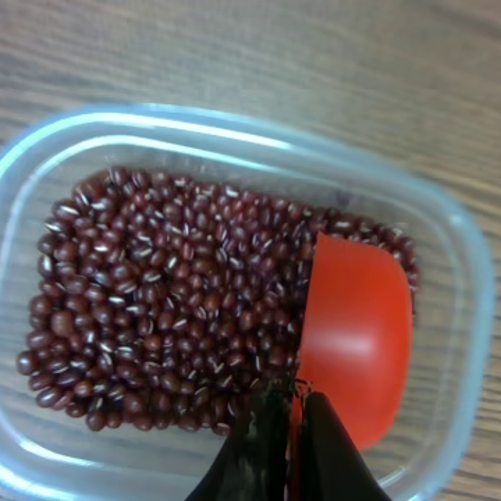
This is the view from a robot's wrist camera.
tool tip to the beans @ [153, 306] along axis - 6.4 centimetres
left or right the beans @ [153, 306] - left
